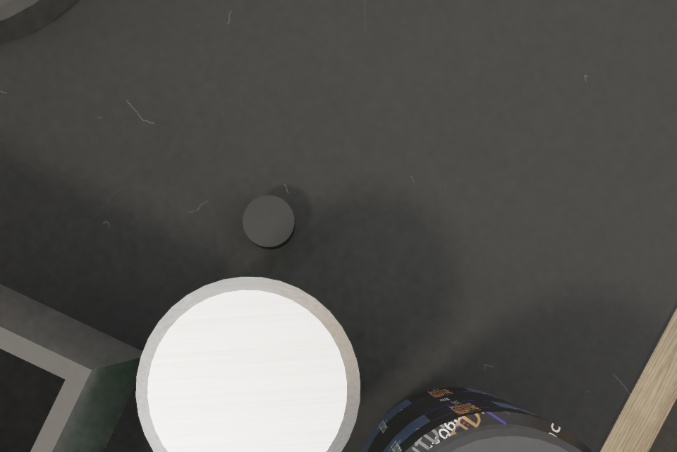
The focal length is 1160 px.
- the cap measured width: 2.1 cm.
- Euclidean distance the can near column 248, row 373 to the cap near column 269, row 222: 11.5 cm.
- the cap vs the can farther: The cap.
